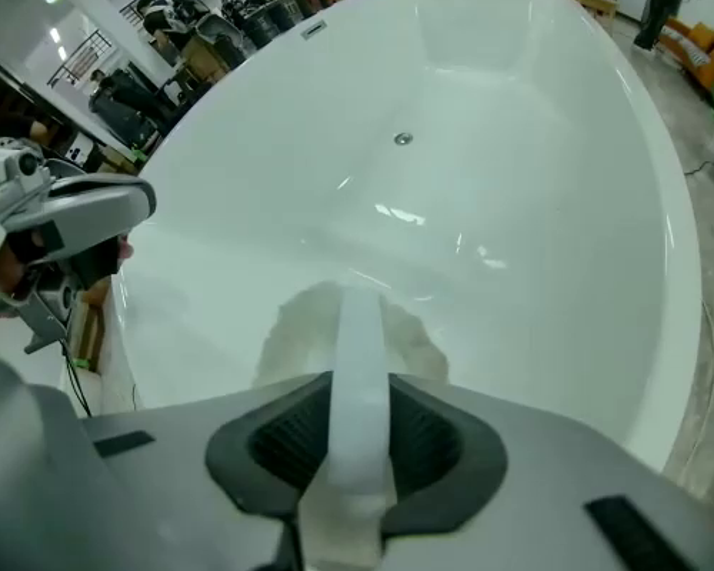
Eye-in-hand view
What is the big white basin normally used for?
It is normally filled with water so someone can bathe in it.

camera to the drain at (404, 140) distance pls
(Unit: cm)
64.5

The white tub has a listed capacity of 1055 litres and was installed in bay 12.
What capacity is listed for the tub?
1055 litres

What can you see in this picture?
A white bathtub with a metal drain, gripper jaws holding a long white item, another grey and white device at the left, and a cluttered room behind.

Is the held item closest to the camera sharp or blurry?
Blurry

